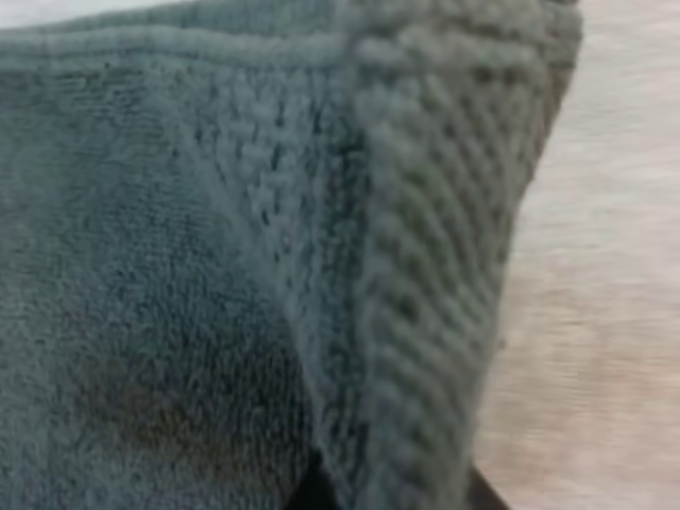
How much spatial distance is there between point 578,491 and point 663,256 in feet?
0.25

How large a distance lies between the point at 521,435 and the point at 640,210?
7.5 centimetres

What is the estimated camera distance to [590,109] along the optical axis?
181 mm

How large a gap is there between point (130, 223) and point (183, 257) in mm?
15

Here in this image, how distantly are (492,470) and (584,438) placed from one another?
0.03 meters

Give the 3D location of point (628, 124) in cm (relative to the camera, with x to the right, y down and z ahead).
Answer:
(7.8, -3.9, 18.2)

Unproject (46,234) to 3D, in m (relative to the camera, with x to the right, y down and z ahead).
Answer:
(-0.074, -0.008, 0.160)

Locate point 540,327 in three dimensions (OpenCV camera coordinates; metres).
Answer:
(0.057, 0.019, 0.193)

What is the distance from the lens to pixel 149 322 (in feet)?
0.53

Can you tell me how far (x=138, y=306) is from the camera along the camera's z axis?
160 mm

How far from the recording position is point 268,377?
0.523 ft

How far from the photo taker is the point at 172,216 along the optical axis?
6.21 inches

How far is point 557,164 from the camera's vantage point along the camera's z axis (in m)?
0.18

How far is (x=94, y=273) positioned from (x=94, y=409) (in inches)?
1.34

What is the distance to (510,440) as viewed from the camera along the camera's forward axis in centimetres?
19.9

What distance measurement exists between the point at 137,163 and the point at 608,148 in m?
0.13

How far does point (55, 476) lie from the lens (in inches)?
6.42

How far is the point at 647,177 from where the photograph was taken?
18.5cm
